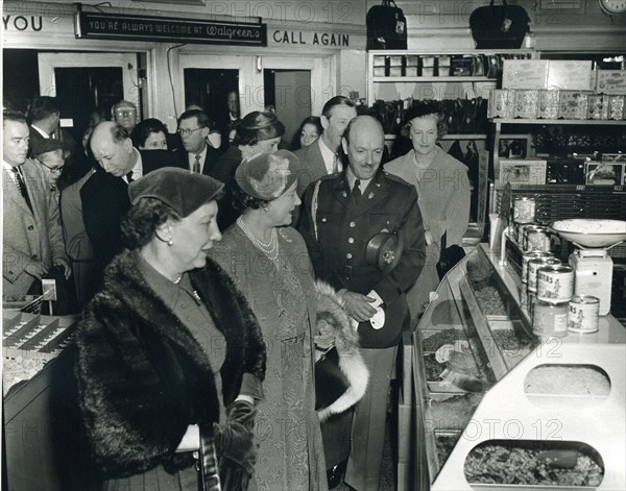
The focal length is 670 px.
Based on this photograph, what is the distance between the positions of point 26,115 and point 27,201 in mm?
1764

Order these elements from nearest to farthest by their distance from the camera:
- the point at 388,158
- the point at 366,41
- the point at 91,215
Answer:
the point at 91,215
the point at 388,158
the point at 366,41

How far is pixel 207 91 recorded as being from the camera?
626 cm

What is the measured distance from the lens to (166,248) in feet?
5.86

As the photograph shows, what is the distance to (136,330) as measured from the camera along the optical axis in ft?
5.41

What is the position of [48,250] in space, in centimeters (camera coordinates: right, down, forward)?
(-151, 3, 382)

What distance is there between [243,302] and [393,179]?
1212 mm

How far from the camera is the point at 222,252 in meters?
2.24

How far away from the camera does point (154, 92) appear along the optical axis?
19.5 ft

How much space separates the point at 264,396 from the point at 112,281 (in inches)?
27.9

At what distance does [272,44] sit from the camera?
256 inches

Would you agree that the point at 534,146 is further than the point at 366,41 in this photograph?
No

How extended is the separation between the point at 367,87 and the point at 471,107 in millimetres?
910

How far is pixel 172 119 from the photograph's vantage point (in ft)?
19.7

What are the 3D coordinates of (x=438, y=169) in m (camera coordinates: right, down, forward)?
(0.76, -0.46, 4.04)

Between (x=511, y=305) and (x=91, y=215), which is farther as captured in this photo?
(x=91, y=215)

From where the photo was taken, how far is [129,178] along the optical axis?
3.79 m

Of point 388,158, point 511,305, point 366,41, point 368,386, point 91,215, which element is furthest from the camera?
point 366,41

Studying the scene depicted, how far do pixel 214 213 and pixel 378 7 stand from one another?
4.66 m

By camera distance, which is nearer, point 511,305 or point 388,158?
point 511,305

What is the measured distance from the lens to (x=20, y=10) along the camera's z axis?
4945 millimetres

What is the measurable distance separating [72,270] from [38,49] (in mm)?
2034

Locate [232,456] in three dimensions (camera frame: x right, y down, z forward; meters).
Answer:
(-0.23, 0.60, 1.89)
